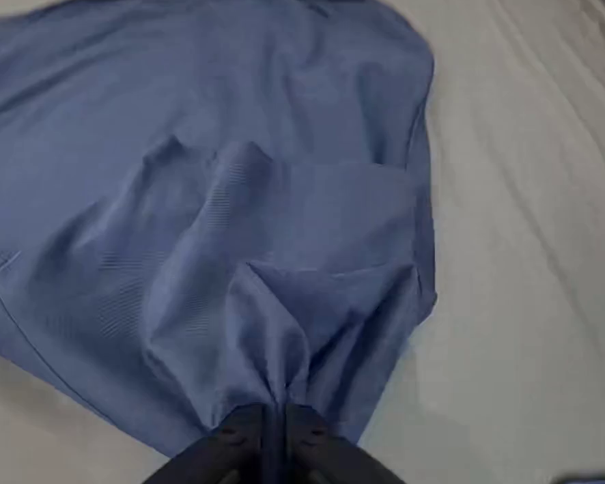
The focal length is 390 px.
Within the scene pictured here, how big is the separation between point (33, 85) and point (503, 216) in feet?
1.42

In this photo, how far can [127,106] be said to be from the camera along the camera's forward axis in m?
0.29

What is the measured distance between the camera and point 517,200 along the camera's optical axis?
27.3cm

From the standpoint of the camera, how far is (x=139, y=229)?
224mm

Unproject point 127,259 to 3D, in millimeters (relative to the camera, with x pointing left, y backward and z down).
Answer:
(102, -212, 10)

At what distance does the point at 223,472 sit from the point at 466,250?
0.22 m

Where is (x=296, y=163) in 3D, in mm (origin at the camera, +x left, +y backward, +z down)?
(4, -256, -52)

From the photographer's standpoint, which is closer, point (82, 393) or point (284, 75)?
point (82, 393)

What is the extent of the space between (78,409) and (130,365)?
55 millimetres

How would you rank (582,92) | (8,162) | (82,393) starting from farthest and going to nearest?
(582,92) > (8,162) > (82,393)

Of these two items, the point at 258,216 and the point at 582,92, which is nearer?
the point at 258,216

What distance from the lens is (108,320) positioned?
191 mm

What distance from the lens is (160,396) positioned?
175 mm

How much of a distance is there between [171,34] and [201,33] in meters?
0.03

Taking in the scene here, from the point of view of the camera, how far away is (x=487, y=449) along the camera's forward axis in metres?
0.19

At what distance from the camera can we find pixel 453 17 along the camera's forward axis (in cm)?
42.2

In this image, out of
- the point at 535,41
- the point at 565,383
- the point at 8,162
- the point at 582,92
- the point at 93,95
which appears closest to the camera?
the point at 565,383

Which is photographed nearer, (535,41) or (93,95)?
(93,95)

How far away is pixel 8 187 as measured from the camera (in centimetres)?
24.1

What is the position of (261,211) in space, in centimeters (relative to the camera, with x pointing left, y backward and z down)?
(2.4, -23.2, -1.9)

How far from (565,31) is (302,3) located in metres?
0.41

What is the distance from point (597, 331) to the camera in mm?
222

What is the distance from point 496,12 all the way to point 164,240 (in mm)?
534
